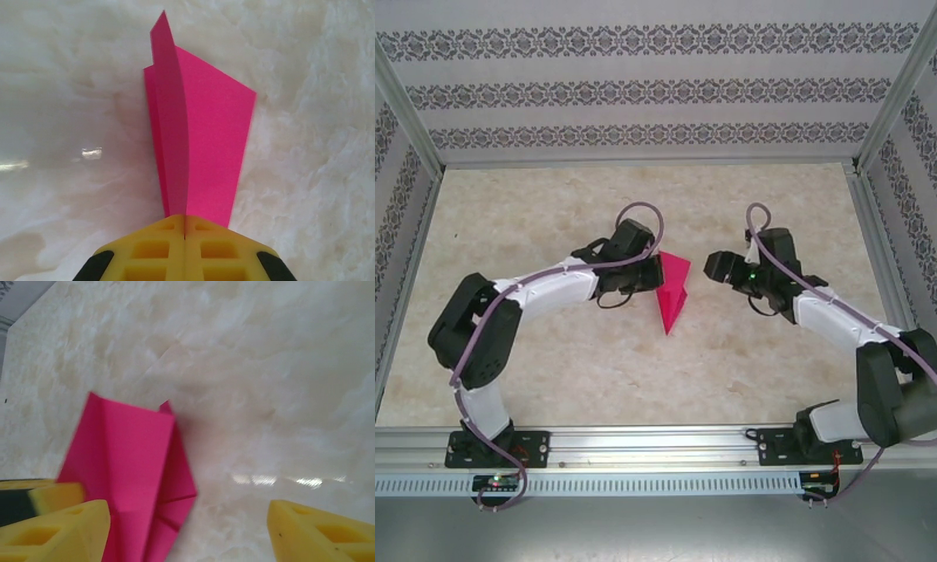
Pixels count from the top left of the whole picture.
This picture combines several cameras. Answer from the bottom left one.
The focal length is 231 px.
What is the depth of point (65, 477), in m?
0.17
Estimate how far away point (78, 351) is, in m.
0.37
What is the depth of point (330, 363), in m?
0.16
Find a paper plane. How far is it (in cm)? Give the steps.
Position in the image: (126, 468)
Edges: (60, 472), (196, 489)
Span in the image = √((196 - 60)² + (489 - 472)²) = 137 px
Physical span ≈ 11.1 cm
Depth = focal length · physical span / span in the image = 231 · 11.1 / 137 = 18.7 cm
